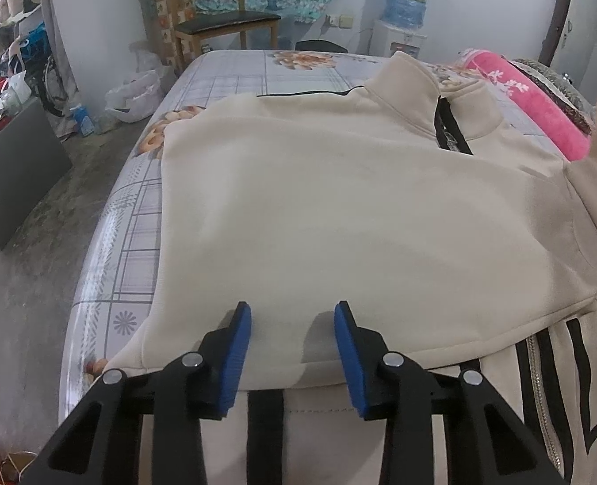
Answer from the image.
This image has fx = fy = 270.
Tell me the distance from the viewpoint to the wooden chair near (225, 19).
Somewhere near 32.9 inches.
Which object has the greater depth, the surface at (315, 462) or the large cream jacket near (358, 209)?
It would be the large cream jacket near (358, 209).
Order the bed sheet near (132, 209) and the surface at (417, 102) by distance to the camera: which is closest?
The bed sheet near (132, 209) is closer.
